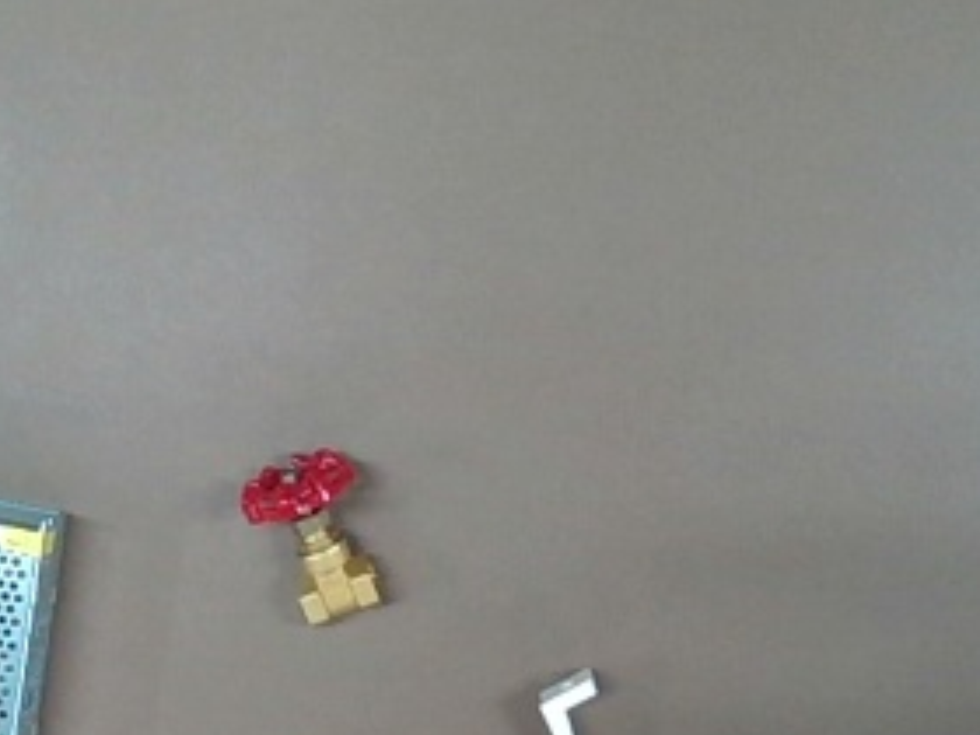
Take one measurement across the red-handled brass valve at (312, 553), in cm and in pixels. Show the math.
Physical size ≈ 7.5 cm
Edge pixels: (292, 458), (327, 622)
Size in pixels = √((327 - 292)² + (622 - 458)²) = 168 px
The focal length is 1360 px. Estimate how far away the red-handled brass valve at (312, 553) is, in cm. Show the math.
Depth = focal length × physical size / size in pixels = 1360 × 7.5 / 168 = 60.7 cm
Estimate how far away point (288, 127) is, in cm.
60.2
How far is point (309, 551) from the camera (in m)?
0.601
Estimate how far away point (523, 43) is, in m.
0.593
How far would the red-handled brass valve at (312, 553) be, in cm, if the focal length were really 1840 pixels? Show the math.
Depth = focal length × physical size / size in pixels = 1840 × 7.5 / 168 = 82.1 cm
